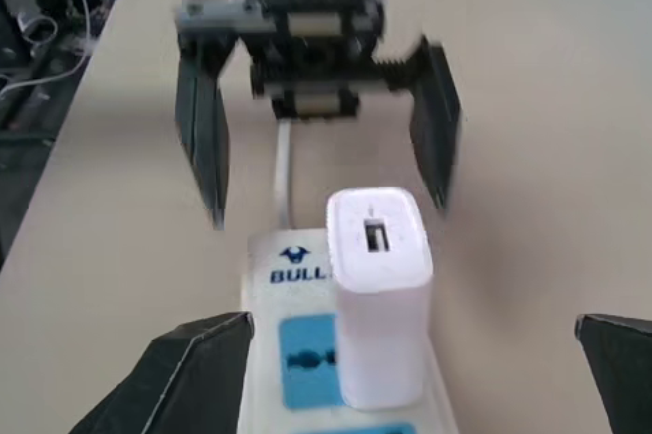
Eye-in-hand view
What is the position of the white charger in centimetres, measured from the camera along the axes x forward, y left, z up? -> 14.6, -0.2, 1.0
